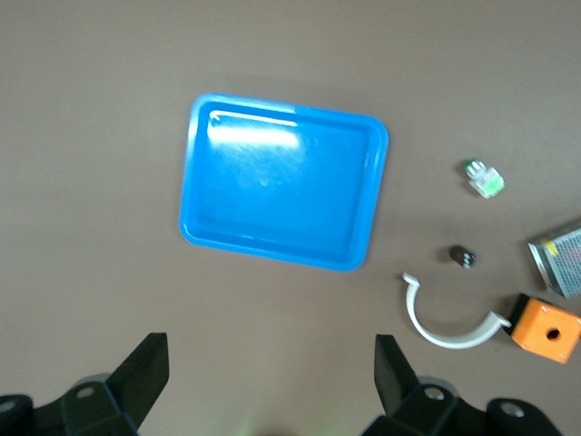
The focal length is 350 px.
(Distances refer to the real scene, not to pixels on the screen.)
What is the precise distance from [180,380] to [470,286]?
22.85 inches

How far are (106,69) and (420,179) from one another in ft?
1.905

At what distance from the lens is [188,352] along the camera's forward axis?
2.248 ft

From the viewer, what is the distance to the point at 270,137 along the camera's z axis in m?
0.609

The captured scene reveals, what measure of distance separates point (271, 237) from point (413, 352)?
0.337 m

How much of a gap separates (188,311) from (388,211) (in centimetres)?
41.7

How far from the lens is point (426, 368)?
64.8cm

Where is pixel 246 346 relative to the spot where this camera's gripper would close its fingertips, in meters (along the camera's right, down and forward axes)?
(-0.079, 0.176, 0.508)

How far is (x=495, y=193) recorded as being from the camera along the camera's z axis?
1.943 ft

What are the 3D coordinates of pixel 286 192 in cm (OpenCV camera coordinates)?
(-1.2, -5.2, 62.1)

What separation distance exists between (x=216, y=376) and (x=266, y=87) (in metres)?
0.550

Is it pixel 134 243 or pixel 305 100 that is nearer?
pixel 305 100

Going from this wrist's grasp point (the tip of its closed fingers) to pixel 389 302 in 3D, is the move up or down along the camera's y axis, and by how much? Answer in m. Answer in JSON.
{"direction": "down", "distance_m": 0.084}

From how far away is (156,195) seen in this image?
2.108ft

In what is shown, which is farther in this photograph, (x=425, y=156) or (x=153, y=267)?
(x=153, y=267)

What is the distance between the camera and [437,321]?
63.4cm

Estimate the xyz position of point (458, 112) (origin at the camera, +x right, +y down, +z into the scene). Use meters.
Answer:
(0.273, -0.181, 0.576)

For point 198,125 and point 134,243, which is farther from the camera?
point 134,243

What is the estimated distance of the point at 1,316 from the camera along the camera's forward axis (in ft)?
2.325

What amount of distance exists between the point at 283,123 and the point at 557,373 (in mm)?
661

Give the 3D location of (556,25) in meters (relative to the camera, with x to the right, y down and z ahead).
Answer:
(0.409, -0.304, 0.543)

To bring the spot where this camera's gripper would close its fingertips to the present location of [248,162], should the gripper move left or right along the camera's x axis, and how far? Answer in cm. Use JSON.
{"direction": "left", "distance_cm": 6.9}

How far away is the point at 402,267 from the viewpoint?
0.625 m

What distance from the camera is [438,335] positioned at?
0.637 meters

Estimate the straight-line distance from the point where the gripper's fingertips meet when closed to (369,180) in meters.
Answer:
0.466
